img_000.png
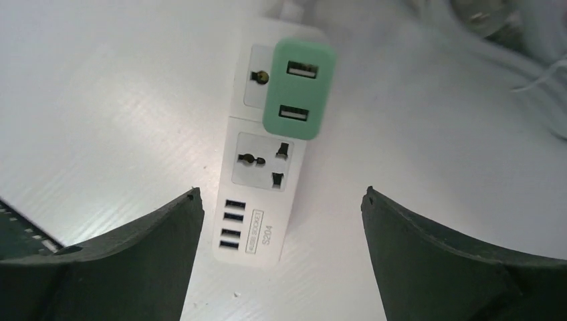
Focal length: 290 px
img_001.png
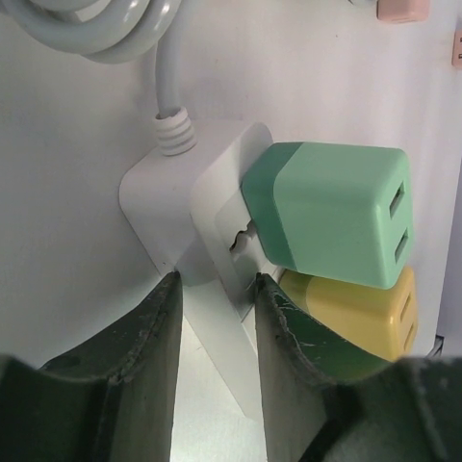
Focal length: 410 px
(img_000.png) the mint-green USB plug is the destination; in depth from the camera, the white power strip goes closer
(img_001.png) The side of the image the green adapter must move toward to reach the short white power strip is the left.
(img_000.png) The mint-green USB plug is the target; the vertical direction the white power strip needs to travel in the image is up.
